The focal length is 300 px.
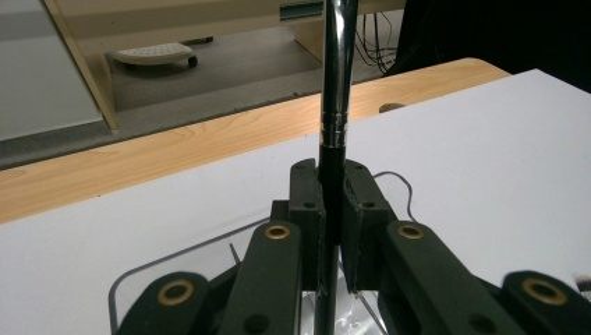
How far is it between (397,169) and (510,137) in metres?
0.151

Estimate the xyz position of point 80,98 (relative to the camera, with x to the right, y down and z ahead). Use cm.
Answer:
(-81.1, -26.0, 112.7)

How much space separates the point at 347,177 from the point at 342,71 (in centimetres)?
3.3

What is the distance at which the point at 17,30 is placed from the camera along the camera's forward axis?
3.013 feet

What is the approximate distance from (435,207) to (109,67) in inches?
75.14

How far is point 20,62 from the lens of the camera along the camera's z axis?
3.169ft

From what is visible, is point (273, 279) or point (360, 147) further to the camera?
point (360, 147)

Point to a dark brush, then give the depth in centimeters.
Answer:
(333, 105), 8.7 centimeters

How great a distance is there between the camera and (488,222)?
9.91 inches

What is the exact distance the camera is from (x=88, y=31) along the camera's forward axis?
1043mm

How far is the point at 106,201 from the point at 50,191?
0.258 ft

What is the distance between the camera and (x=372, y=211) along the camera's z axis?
0.077 metres

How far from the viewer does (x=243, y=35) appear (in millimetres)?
2036

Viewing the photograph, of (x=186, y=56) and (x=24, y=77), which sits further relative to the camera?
(x=186, y=56)

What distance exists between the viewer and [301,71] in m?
1.715

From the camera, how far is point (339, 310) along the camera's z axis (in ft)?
0.627

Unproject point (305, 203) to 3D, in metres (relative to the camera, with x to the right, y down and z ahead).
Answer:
(0.003, 0.010, 0.081)

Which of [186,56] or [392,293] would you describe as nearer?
[392,293]
